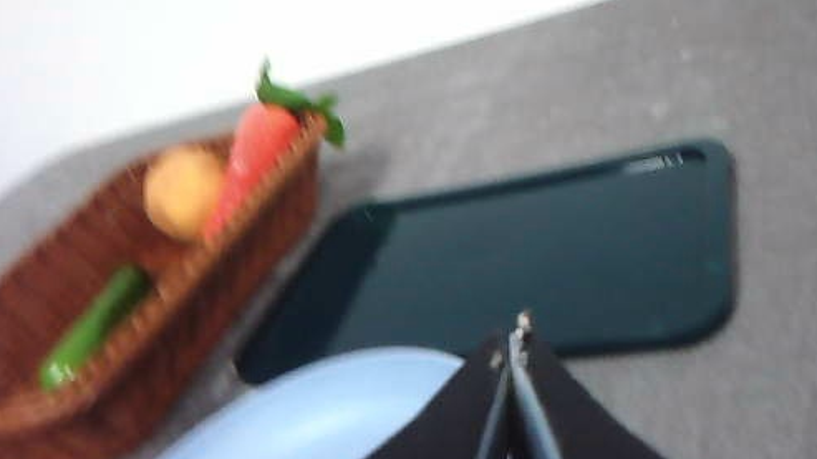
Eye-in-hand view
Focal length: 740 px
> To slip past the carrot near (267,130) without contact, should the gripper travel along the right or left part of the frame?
right
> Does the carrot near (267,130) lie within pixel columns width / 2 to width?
no
